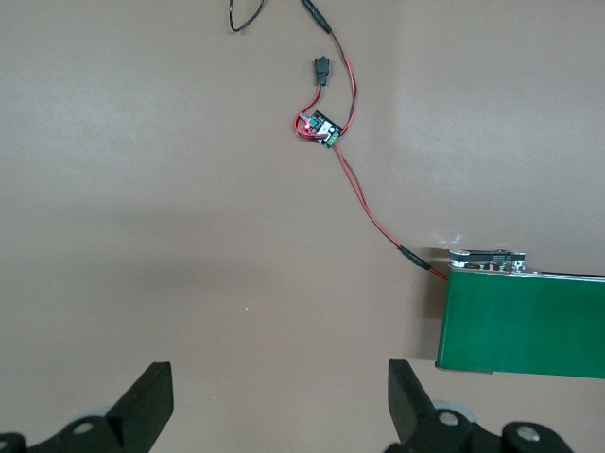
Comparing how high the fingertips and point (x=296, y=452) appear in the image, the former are higher.
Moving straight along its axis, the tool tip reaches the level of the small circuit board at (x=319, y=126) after 39.3 cm.
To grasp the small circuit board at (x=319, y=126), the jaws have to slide right.
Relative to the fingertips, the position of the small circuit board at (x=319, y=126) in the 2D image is higher.
